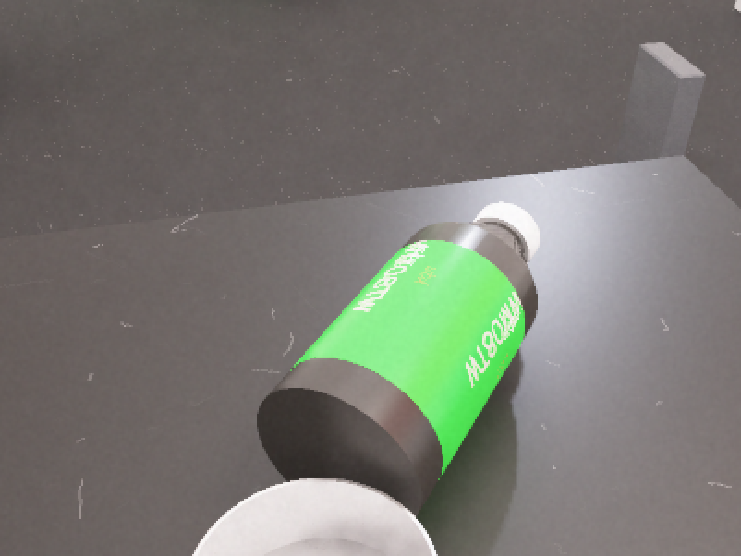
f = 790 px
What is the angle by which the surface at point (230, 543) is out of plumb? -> 0 degrees
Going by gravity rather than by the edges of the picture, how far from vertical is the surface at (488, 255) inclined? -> 67 degrees
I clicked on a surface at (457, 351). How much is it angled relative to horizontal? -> 44 degrees
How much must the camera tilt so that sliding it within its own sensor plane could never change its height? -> 52 degrees
